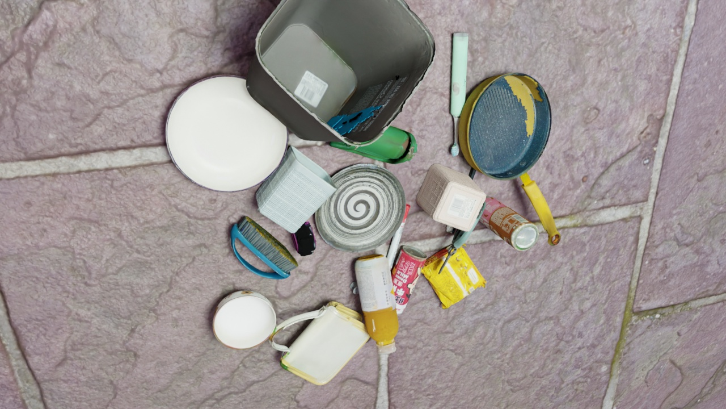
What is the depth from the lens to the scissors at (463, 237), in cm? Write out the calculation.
Edge pixels: (485, 205), (438, 270)
Actual size parallel to the image plane ≈ 15.4 cm
Size in the image = √((485 - 438)² + (270 - 205)²) = 80 px
Focal length ≈ 520 px
Distance = focal length · actual size / size in the image = 520 · 15.4 / 80 = 100.1 cm
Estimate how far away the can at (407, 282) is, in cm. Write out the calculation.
Edge pixels: (421, 250), (396, 313)
Actual size parallel to the image plane ≈ 13.5 cm
Size in the image = √((421 - 396)² + (313 - 250)²) = 68 px
Distance = focal length · actual size / size in the image = 520 · 13.5 / 68 = 103.2 cm
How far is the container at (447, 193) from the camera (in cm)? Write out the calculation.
Edge pixels: (421, 186), (480, 210)
Actual size parallel to the image plane ≈ 11.9 cm
Size in the image = √((480 - 421)² + (210 - 186)²) = 64 px
Distance = focal length · actual size / size in the image = 520 · 11.9 / 64 = 96.7 cm
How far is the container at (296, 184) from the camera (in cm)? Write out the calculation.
Edge pixels: (315, 163), (272, 221)
Actual size parallel to the image plane ≈ 12.4 cm
Size in the image = √((315 - 272)² + (221 - 163)²) = 72 px
Distance = focal length · actual size / size in the image = 520 · 12.4 / 72 = 89.6 cm
